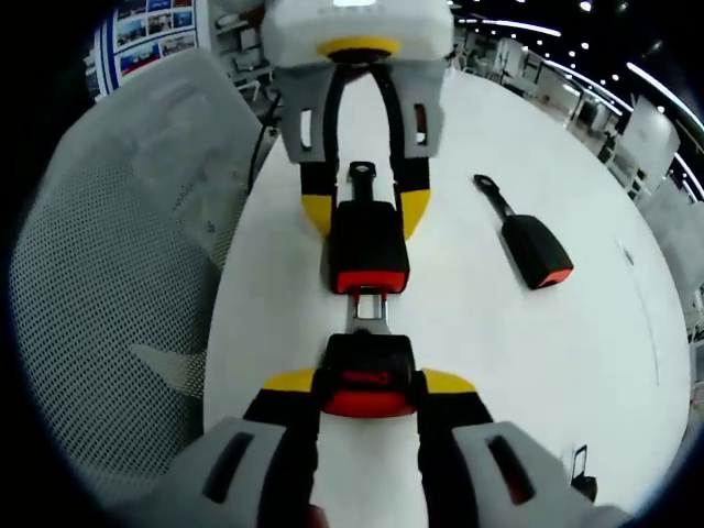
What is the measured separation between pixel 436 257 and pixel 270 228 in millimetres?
142

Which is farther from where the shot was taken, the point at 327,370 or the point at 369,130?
the point at 369,130

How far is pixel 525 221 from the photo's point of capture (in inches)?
6.94

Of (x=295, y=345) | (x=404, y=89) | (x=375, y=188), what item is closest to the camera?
(x=404, y=89)

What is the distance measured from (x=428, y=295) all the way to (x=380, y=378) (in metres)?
0.076

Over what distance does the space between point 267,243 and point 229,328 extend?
0.076 meters

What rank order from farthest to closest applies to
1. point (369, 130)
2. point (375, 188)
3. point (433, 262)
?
point (369, 130), point (375, 188), point (433, 262)

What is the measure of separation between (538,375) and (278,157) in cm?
34.7

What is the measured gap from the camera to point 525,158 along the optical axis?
1.005ft

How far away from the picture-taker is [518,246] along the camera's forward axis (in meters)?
0.172

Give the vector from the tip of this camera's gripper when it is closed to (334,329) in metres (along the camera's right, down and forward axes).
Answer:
(-0.020, -0.023, 0.021)

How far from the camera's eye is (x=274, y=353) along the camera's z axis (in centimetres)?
13.5

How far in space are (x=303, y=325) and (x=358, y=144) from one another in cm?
23.7

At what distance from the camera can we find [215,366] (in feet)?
0.414

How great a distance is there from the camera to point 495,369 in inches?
5.15

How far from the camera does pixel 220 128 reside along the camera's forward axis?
0.662ft

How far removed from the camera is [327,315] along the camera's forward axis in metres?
0.151

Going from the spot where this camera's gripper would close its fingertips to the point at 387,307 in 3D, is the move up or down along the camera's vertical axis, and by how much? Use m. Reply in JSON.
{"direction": "up", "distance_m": 0.036}

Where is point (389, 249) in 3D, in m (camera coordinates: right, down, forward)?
(0.019, -0.013, 0.146)

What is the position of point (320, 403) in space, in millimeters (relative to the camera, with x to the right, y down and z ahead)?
(-18, 62, 95)

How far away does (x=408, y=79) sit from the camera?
92mm

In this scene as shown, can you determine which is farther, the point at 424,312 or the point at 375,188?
the point at 375,188

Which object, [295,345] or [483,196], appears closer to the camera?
[295,345]

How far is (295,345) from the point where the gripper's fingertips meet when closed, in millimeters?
48

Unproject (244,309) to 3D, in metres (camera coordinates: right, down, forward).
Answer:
(-0.081, 0.028, 0.150)

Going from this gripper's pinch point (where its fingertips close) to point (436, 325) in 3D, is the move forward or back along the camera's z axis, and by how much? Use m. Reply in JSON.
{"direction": "forward", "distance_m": 0.024}
